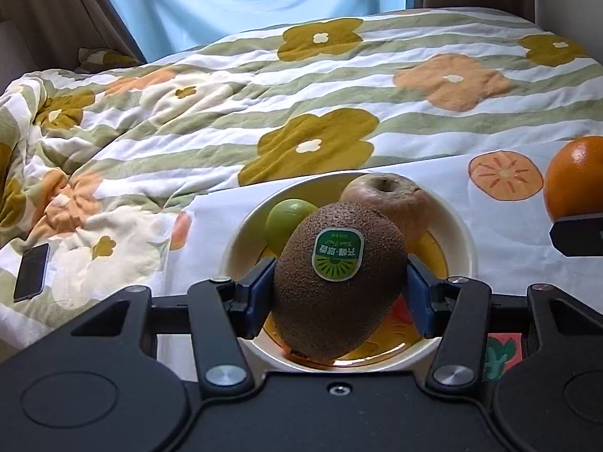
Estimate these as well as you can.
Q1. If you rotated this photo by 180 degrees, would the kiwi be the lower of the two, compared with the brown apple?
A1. no

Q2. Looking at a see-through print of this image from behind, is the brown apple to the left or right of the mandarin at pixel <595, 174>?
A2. right

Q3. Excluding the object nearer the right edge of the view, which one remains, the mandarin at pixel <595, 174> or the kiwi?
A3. the kiwi

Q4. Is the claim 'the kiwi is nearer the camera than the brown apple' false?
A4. no

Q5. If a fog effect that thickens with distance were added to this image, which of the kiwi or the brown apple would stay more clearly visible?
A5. the kiwi

